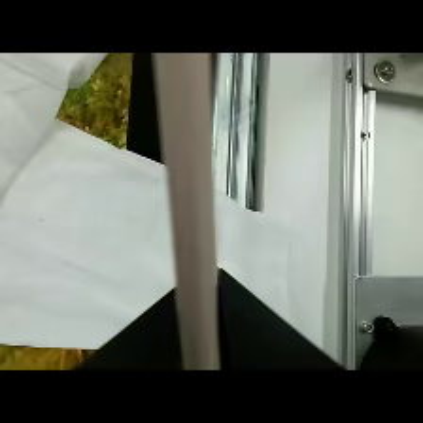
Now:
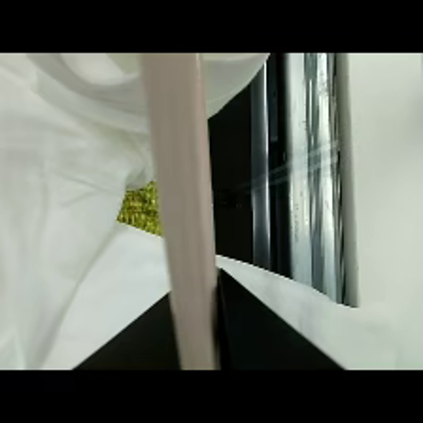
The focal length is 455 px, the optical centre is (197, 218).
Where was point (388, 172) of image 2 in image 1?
[296, 104]
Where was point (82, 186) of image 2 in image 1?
[27, 77]
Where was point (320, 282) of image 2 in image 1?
[232, 190]
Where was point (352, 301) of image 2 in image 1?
[258, 208]
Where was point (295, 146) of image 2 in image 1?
[220, 72]
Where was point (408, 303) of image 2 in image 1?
[305, 213]
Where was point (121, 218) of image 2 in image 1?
[62, 114]
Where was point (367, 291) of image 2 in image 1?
[271, 201]
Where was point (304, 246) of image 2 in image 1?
[222, 158]
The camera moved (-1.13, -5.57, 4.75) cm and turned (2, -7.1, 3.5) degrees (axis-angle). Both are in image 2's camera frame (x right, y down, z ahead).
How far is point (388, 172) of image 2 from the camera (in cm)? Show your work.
Same point in image 1: (296, 104)
Lens distortion: small
Corrected for the turn = (296, 104) rotated by (-2, 7.1, -3.5) degrees = (349, 109)
Disparity in y = 109 - 172 = -63 px
Pixels from centre = 109 - 218 = -109 px
Depth = (focal length × move down - pixels from centre × move ahead) / disparity = (455 × (-5.57) - (-109) × 4.75) / (-63) = (-2534.35 - (-517.75)) / (-63) = -2016.6 / (-63) = 32.0 cm
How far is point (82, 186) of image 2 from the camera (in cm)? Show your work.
Same point in image 1: (27, 77)
Lens distortion: small
Corrected for the turn = (27, 77) rotated by (-2, 7.1, -3.5) degrees = (83, 108)
Disparity in y = 108 - 186 = -78 px
Pixels from centre = 108 - 218 = -110 px
Depth = (focal length × move down - pixels from centre × move ahead) / disparity = (455 × (-5.57) - (-110) × 4.75) / (-78) = (-2534.35 - (-522.5)) / (-78) = -2011.85 / (-78) = 25.8 cm
